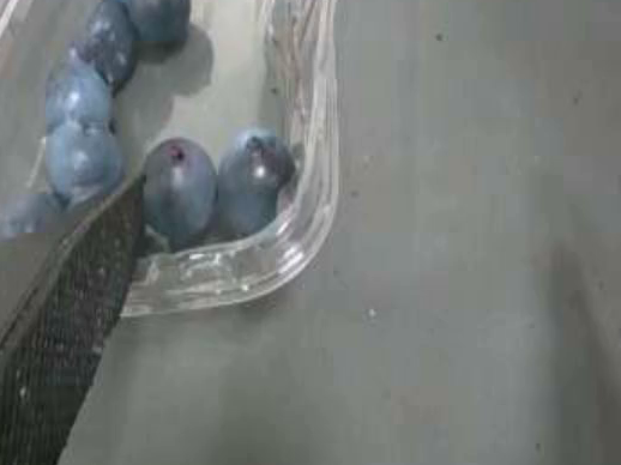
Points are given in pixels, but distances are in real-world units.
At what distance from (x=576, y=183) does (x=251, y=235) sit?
8.5 centimetres

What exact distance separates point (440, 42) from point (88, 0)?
0.413 feet

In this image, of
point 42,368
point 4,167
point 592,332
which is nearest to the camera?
point 42,368

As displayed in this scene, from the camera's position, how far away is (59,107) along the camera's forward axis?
159 millimetres

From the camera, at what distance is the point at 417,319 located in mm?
139

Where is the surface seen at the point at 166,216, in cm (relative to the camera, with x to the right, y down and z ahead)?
(-3.5, -0.3, 14.3)

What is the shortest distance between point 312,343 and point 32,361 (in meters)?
0.07

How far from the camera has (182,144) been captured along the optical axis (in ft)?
0.48

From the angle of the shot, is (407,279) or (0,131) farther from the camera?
(0,131)

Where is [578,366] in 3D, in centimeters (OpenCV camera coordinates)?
(6.0, 2.2, 12.9)

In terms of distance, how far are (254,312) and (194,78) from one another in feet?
0.23

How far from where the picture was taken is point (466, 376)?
0.13 meters

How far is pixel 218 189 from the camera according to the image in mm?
154

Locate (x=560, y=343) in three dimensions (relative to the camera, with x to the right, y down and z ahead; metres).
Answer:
(0.057, 0.019, 0.132)

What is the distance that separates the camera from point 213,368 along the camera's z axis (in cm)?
14.0

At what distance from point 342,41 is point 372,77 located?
0.01 meters

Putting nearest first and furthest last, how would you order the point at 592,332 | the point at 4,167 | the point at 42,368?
the point at 42,368
the point at 592,332
the point at 4,167

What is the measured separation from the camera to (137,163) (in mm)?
171

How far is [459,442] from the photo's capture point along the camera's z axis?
12.5cm

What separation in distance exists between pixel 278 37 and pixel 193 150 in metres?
0.05

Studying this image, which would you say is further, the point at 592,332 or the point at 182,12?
the point at 182,12

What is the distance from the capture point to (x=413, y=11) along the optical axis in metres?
0.18

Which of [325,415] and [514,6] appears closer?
[325,415]
